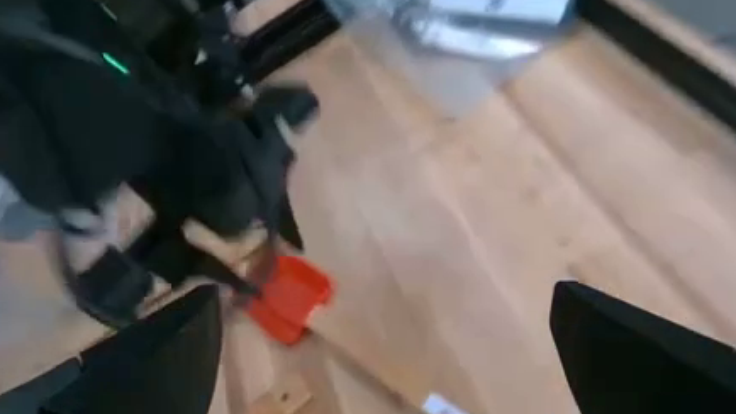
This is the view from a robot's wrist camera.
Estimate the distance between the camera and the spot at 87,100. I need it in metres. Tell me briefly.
0.204 metres or so.
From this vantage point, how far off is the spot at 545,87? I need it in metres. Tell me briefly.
I'd say 0.463 metres.
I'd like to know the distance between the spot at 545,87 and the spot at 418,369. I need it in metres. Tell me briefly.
I get 0.254 metres.
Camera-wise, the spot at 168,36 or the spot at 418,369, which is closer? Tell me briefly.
Closer: the spot at 418,369
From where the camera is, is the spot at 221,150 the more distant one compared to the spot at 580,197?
no
